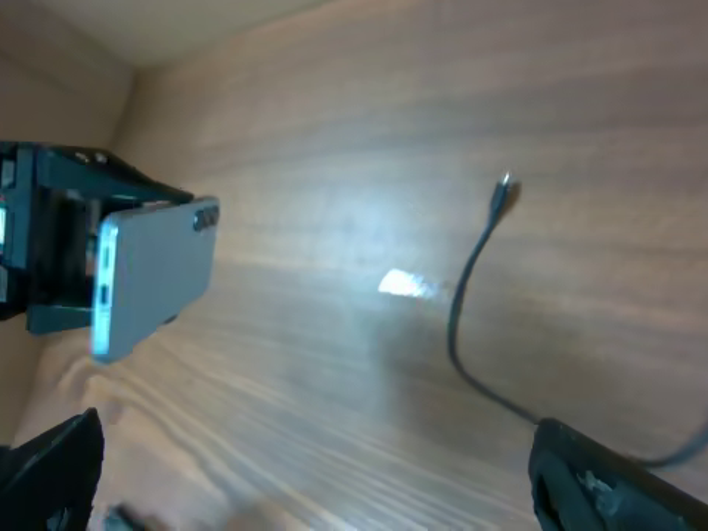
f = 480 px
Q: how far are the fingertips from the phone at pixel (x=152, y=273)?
16.3cm

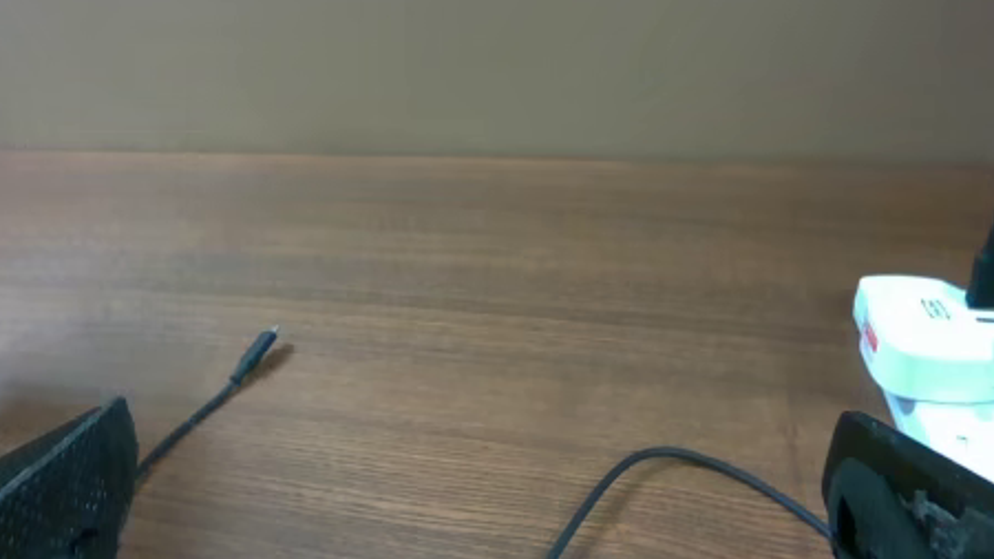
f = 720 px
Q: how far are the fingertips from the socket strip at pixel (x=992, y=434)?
29.5cm

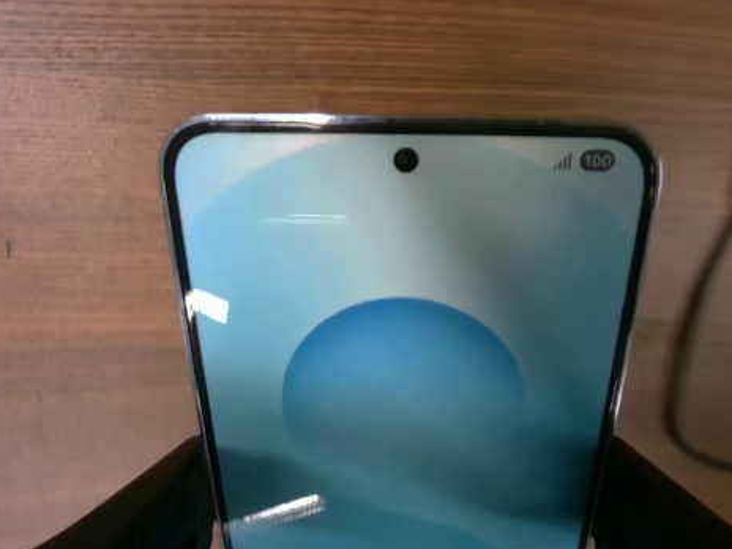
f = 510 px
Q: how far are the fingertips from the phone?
3.4cm

